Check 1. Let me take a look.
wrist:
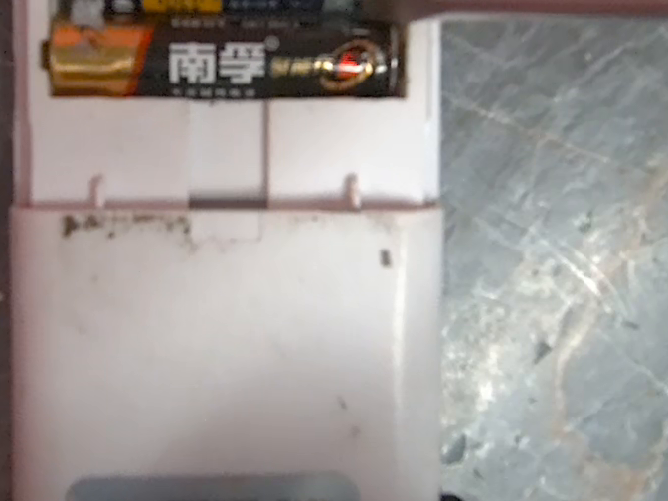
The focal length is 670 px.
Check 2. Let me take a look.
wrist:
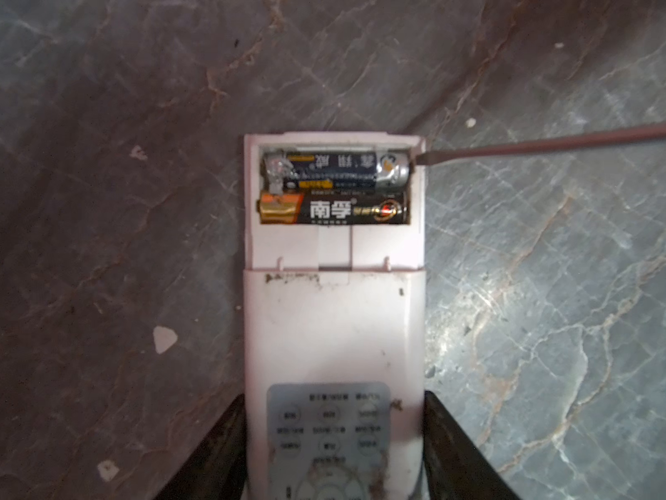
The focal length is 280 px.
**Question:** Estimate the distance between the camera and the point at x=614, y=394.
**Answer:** 0.099 m

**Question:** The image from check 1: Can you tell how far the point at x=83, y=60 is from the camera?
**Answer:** 0.077 m

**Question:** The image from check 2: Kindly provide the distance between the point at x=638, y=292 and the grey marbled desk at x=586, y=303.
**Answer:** 0.019 m

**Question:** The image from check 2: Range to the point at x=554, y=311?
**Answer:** 0.098 m

